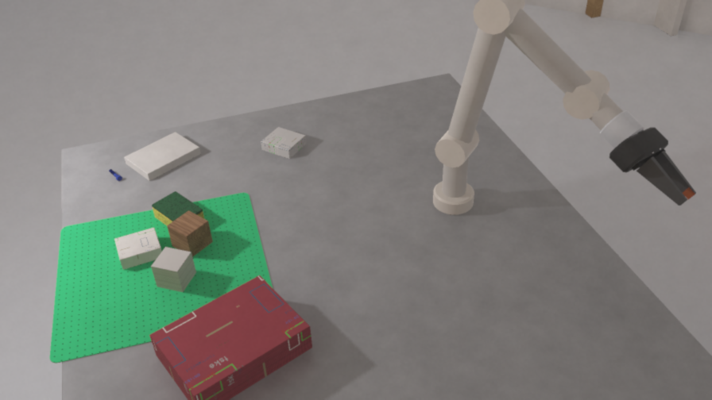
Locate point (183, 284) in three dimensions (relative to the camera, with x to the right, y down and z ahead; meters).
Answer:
(-0.326, 0.160, 1.304)

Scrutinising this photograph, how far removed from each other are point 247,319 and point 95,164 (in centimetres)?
70.4

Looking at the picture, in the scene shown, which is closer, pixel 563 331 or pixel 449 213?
pixel 563 331

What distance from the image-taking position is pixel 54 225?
2676 mm

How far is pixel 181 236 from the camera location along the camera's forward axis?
1.360 metres

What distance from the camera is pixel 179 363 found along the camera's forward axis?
1107 mm

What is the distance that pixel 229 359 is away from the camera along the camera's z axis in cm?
111.0

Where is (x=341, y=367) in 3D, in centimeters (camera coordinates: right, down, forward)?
(-2.5, 28.2, 116.3)

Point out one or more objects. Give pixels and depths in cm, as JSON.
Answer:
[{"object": "box", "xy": [231, 342], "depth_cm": 113.8}, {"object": "cube", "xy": [190, 232], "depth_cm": 135.4}, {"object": "sponge", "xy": [174, 208], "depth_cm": 145.1}, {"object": "block", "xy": [173, 269], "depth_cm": 127.9}]

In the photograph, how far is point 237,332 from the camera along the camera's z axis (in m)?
1.153

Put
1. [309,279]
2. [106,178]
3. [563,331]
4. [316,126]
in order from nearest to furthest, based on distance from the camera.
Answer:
[563,331] < [309,279] < [106,178] < [316,126]

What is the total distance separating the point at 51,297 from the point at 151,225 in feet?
3.720

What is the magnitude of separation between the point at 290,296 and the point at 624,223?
1.708 m

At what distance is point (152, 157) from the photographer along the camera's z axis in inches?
64.05

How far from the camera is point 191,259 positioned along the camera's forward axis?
4.337 feet

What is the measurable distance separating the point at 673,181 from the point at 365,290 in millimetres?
588

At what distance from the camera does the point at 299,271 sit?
1.346 meters

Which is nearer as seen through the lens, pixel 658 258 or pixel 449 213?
pixel 449 213
